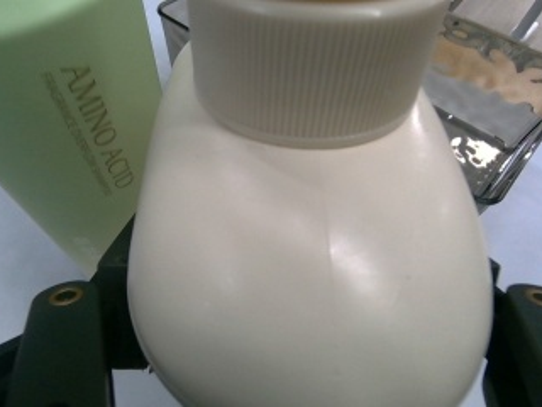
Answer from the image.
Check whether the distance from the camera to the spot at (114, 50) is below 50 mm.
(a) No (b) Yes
(a)
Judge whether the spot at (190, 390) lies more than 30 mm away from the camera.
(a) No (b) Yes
(b)
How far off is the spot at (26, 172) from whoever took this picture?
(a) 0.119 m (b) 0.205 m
(a)
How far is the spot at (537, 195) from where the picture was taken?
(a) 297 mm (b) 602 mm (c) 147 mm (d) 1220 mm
(a)
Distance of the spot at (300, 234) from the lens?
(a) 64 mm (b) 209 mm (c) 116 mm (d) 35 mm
(a)
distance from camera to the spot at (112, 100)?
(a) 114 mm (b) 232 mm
(a)
